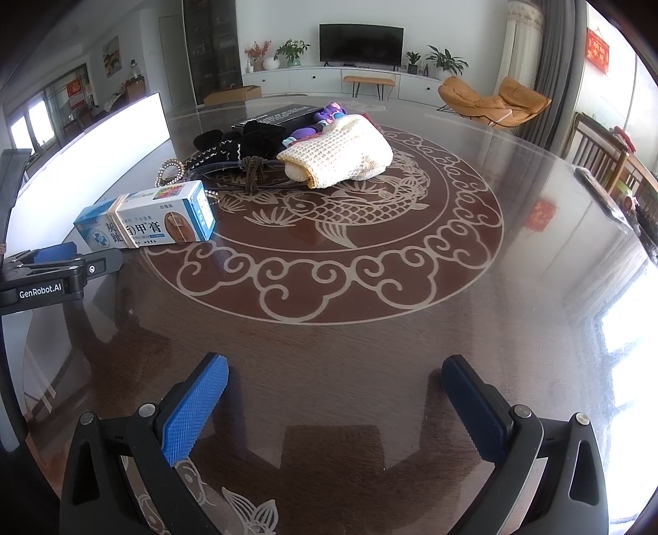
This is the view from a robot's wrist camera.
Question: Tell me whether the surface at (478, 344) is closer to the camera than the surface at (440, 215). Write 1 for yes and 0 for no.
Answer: 1

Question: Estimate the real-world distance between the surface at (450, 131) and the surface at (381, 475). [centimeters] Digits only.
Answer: 47

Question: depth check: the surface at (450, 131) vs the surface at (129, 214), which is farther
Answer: surface at (450, 131)

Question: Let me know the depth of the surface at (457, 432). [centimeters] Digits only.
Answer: 10

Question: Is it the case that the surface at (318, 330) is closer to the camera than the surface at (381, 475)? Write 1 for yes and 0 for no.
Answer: 0

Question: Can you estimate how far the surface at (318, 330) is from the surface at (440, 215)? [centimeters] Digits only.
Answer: 14

